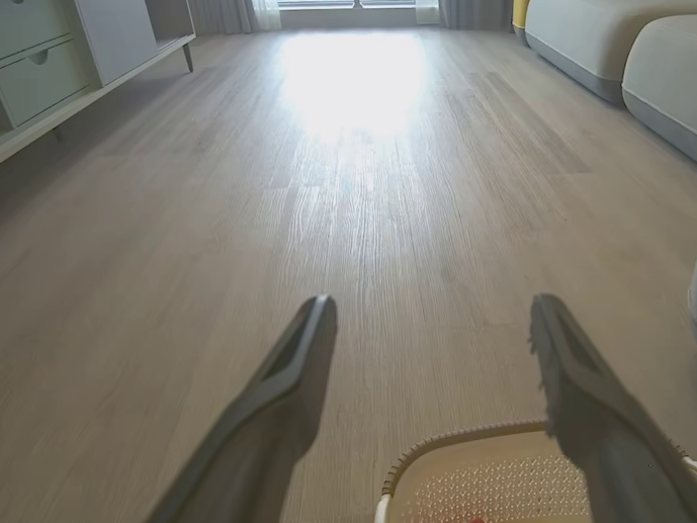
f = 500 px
> Which object, the point at (125, 422) or the point at (687, 243), has more distance to the camera?
The point at (687, 243), by depth.
> How far from the point at (687, 243) is the point at (419, 11)? [centimetres]
Roughly 292 centimeters.
> Would the point at (422, 175) be more than 200 centimeters from the camera in this shot?
nope
